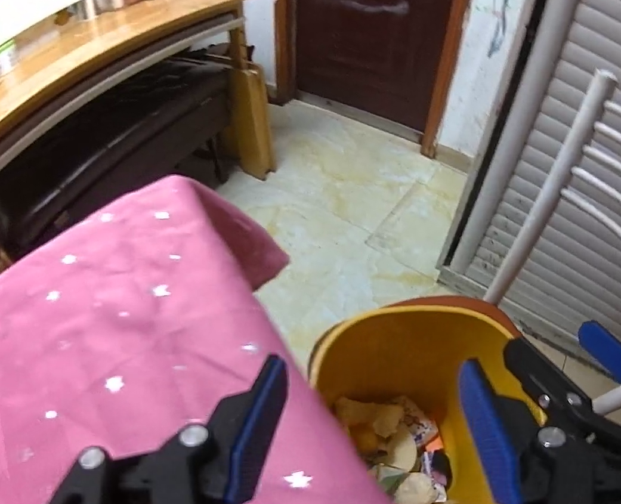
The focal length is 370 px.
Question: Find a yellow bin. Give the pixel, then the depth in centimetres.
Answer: <396, 338>, 36 cm

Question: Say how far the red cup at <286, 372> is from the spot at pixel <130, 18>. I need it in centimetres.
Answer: There isn't a red cup in this view.

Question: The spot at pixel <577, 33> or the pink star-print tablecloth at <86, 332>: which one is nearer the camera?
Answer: The pink star-print tablecloth at <86, 332> is the nearer one.

